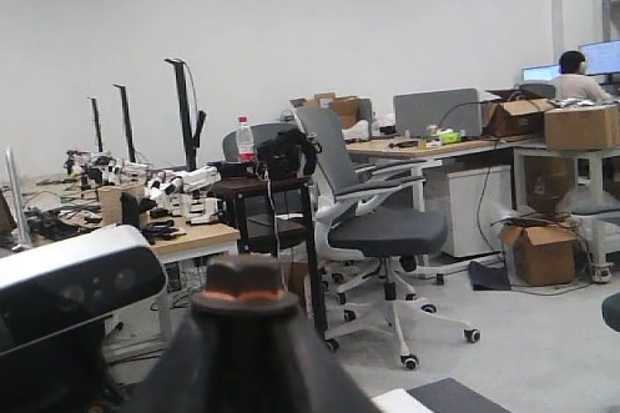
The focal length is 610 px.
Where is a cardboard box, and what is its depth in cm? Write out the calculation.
Position in the image: (508, 117)
Edges: (514, 135), (519, 100)
Apparent size = √((519 − 514)² + (135 − 100)²) = 35 px
Physical size ≈ 20.7 cm
Distance = focal length × physical size ÷ apparent size = 610 × 20.7 ÷ 35 = 360.8 cm
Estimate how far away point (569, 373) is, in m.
2.231
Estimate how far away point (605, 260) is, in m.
3.105
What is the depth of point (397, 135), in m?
4.082
